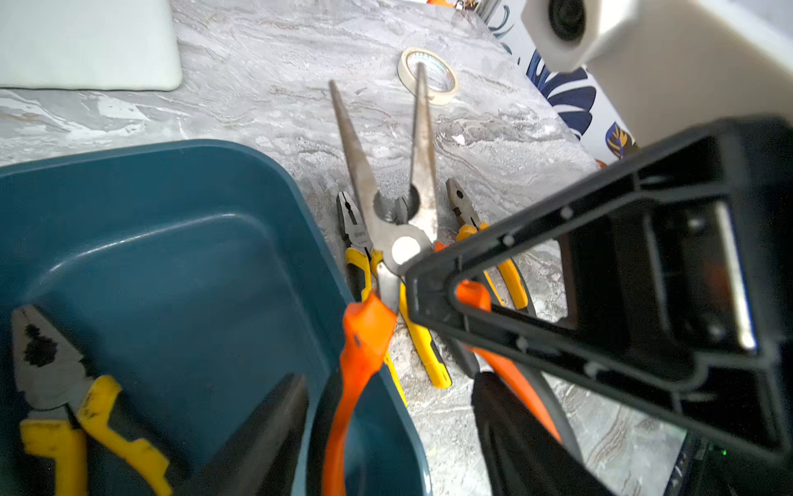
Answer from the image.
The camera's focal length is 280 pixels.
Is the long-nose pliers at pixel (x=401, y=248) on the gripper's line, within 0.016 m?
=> Nope.
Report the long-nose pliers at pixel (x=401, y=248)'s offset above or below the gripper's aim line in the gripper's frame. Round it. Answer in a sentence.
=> The TCP, moving up or down in gripper coordinates to center on the long-nose pliers at pixel (x=401, y=248), needs to go 0.04 m up.
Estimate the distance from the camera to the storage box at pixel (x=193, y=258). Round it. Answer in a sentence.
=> The z-distance from the camera to the storage box at pixel (x=193, y=258) is 0.19 m.
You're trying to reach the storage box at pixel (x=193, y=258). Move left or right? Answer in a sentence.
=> From the hand's current position, the storage box at pixel (x=193, y=258) is to the left.
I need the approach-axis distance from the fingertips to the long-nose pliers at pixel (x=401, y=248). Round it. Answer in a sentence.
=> The axial distance from the jaws to the long-nose pliers at pixel (x=401, y=248) is 0.03 m.
